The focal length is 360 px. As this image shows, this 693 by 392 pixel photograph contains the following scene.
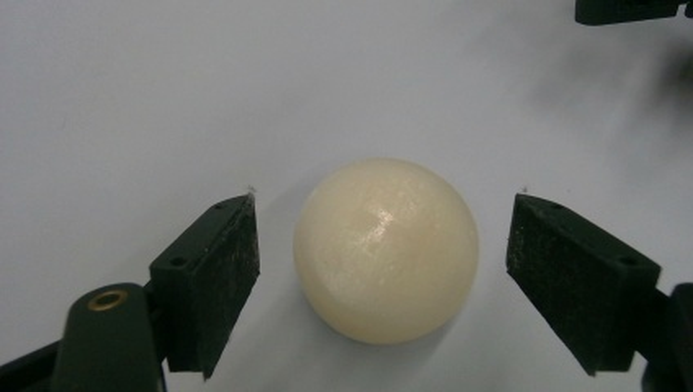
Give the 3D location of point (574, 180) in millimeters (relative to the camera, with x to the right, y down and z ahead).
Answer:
(114, -8, 177)

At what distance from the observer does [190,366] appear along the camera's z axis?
2.67 inches

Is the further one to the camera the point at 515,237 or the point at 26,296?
the point at 26,296

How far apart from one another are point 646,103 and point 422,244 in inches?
7.32

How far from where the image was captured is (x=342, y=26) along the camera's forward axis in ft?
0.73

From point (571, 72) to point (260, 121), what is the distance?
7.36 inches

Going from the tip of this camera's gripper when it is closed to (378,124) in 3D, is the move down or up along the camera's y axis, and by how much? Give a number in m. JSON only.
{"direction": "up", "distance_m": 0.045}

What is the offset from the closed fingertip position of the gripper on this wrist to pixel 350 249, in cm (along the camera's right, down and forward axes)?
(-0.8, 1.0, 0.3)

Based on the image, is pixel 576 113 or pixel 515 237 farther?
pixel 576 113

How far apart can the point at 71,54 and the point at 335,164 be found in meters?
0.17

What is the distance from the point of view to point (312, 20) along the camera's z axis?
0.736ft

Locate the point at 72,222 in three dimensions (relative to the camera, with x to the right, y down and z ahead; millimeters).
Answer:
(-119, 12, 153)

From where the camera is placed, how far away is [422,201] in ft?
0.41

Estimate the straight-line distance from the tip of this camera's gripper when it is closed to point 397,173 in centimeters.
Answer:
2.5

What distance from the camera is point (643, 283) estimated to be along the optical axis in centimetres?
6.4

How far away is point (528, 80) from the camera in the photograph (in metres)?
0.21

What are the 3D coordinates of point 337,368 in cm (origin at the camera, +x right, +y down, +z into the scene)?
(-0.3, 6.4, 13.2)

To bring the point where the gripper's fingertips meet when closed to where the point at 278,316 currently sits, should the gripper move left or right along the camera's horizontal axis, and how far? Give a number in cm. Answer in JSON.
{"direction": "left", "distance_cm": 3.6}

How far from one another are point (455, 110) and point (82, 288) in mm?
193

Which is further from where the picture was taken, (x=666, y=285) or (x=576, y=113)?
(x=576, y=113)

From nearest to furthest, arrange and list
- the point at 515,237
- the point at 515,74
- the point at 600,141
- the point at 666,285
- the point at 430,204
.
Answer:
the point at 515,237, the point at 430,204, the point at 666,285, the point at 600,141, the point at 515,74

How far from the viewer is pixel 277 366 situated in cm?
13.1

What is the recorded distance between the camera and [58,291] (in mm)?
139

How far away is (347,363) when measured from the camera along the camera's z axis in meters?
0.13

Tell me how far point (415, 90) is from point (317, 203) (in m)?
0.11

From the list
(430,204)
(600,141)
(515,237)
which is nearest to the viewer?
(515,237)

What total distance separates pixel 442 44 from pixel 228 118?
0.14 meters
